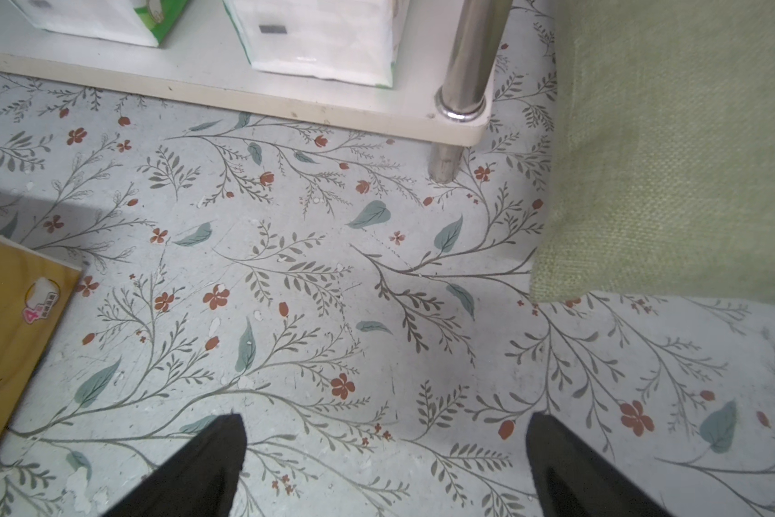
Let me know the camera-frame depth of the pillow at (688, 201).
12.8 cm

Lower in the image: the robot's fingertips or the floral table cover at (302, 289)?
The robot's fingertips

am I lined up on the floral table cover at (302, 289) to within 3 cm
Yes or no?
No

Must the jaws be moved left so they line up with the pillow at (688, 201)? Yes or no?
No

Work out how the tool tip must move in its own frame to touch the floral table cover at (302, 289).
6.0 cm left, then 2.6 cm down, then 12.3 cm forward

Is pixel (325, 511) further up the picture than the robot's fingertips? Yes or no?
No

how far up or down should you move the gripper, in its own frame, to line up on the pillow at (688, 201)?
5.1 cm up

